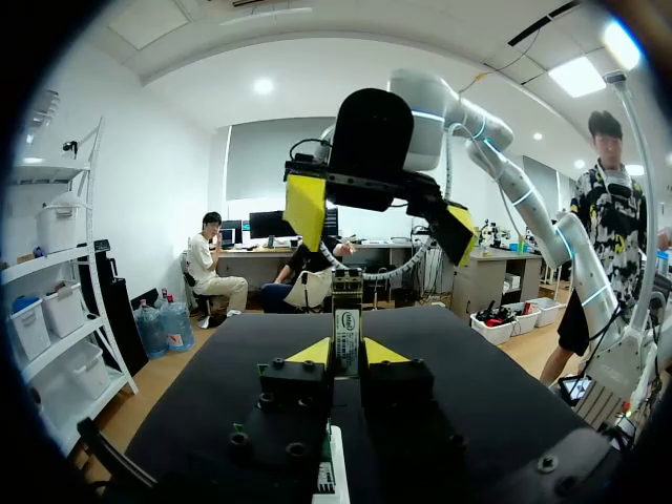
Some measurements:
the optical module @ (348,326) camera distance - 0.3 feet
camera-to-surface at (366,315) distance - 2.1 feet
depth of the surface at (184,194) - 7.2 feet
the surface at (420,266) range from camera - 8.6 feet
